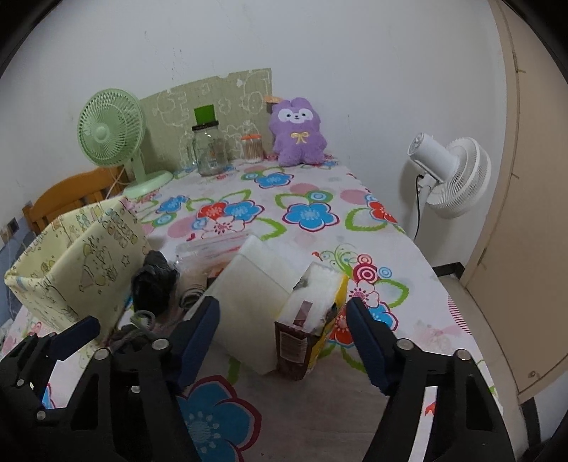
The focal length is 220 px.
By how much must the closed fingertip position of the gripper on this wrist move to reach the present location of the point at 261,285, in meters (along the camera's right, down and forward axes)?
(-0.015, -0.008, 0.014)

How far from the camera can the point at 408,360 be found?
0.197ft

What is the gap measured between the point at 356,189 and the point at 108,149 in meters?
0.586

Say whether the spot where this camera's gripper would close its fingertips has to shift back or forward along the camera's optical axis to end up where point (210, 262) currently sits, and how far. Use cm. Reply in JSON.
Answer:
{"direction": "forward", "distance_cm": 6.8}

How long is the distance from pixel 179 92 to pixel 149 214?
42.1 centimetres

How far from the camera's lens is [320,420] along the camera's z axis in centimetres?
10.8

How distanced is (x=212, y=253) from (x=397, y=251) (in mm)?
207

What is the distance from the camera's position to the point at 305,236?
10.88 inches

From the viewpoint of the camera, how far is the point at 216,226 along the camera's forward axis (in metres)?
0.314

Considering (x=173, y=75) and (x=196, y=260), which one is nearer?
(x=196, y=260)

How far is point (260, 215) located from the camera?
331mm

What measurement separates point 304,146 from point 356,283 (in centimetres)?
40.5

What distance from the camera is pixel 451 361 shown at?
0.188 ft

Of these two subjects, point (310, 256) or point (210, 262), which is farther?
point (310, 256)

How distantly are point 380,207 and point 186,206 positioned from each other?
1.158 feet

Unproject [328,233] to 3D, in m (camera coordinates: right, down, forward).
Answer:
(0.059, -0.013, 0.279)

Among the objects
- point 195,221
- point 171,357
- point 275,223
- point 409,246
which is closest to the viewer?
point 171,357

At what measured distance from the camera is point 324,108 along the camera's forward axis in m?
0.568

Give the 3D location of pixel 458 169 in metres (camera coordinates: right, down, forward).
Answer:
(0.515, -0.215, 0.456)

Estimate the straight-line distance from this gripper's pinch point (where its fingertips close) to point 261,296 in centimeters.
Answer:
1.9

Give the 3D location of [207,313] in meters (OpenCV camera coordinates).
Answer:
(-0.037, 0.035, 0.099)

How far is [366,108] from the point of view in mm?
563

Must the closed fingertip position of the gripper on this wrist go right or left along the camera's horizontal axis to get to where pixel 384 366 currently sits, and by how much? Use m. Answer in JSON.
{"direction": "right", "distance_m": 0.036}

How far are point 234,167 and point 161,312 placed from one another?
496mm

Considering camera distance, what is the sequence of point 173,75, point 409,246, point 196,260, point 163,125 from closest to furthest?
1. point 196,260
2. point 409,246
3. point 173,75
4. point 163,125

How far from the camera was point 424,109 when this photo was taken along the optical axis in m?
0.543

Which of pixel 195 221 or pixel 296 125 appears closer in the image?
pixel 195 221
